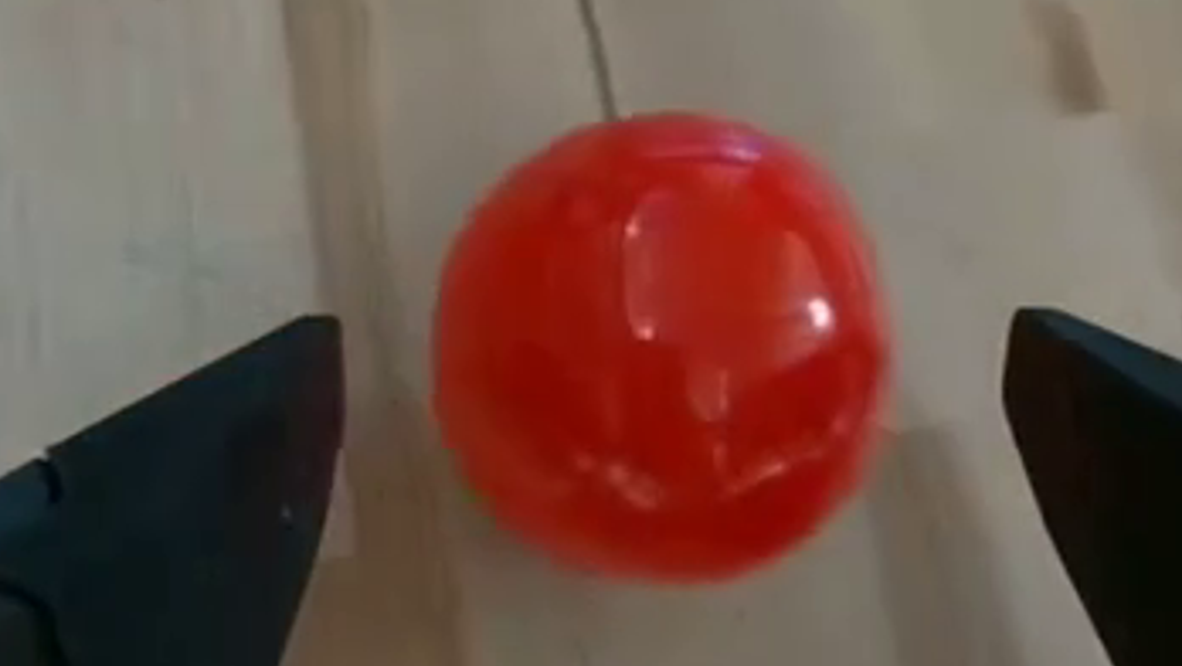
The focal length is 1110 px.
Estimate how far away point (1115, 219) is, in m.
0.178
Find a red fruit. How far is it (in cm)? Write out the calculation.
Position in the image: (660, 341)
Edge pixels: (662, 117), (662, 579)
Size in the image = 579 - 117 = 462 px
Physical size ≈ 5.0 cm
Distance = focal length × physical size / size in the image = 1110 × 5.0 / 462 = 12.0 cm
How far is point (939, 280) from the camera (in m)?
0.167
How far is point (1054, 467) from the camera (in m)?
0.098
